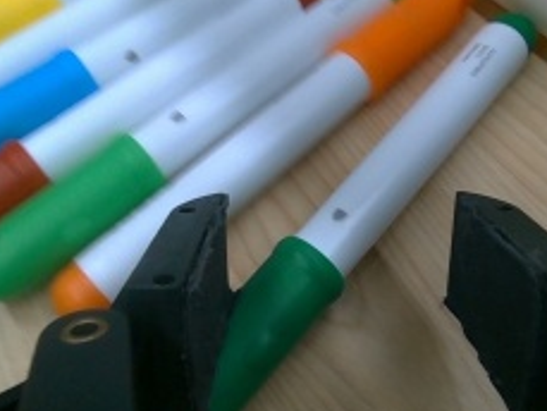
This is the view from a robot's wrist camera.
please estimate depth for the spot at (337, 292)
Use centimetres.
Depth: 11 centimetres.
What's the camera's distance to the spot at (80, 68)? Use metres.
Looks like 0.13 metres.
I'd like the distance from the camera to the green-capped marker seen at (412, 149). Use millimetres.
122 millimetres from the camera.
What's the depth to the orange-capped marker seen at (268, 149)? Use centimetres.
Approximately 12 centimetres.
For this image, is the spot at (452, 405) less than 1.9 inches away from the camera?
no
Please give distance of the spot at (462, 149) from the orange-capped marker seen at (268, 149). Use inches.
Roughly 2 inches in a straight line.
